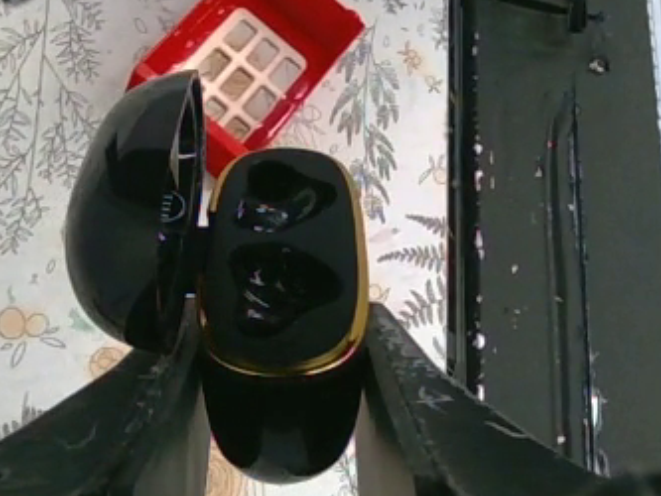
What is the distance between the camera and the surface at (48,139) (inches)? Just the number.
14.4

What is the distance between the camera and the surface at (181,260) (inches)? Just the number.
4.6

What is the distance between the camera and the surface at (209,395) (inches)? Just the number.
4.4

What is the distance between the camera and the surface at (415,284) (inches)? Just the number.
16.2

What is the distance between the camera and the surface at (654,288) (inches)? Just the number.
18.1

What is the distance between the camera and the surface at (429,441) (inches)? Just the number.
3.4

